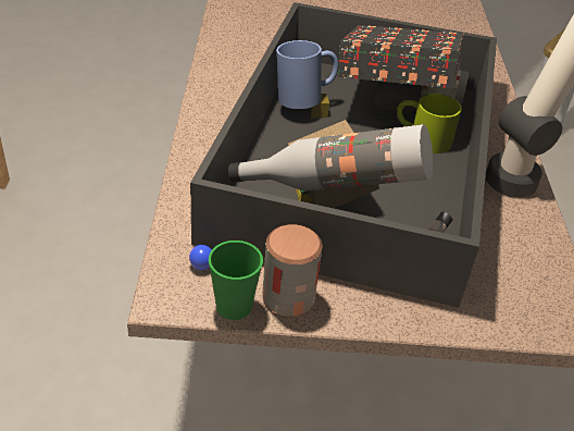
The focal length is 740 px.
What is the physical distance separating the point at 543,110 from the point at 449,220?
0.236m

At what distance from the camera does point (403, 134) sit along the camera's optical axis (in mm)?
1009

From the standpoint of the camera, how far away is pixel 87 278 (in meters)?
2.041

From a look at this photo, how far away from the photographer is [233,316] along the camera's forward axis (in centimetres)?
100.5

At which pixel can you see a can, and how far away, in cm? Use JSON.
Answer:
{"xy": [291, 270], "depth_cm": 95.8}

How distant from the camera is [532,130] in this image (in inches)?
45.79

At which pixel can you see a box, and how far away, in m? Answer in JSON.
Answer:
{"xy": [401, 56], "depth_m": 1.251}

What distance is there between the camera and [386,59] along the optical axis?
126.0 cm

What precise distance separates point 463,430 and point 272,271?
3.291 feet

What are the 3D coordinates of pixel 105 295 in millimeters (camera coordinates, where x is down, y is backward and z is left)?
(215, -1999, 488)

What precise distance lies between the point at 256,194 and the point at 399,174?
0.650ft

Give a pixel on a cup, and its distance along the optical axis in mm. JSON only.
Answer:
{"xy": [395, 97], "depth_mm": 1354}

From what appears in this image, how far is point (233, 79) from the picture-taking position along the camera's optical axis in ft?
4.816

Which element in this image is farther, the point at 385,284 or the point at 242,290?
the point at 385,284

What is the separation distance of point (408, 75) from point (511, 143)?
204mm

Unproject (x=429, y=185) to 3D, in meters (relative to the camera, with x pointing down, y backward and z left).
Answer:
(-0.050, -1.256, -0.241)

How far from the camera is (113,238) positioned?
7.093 ft

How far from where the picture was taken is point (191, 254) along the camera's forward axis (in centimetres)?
105.9

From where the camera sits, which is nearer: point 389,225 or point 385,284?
point 389,225
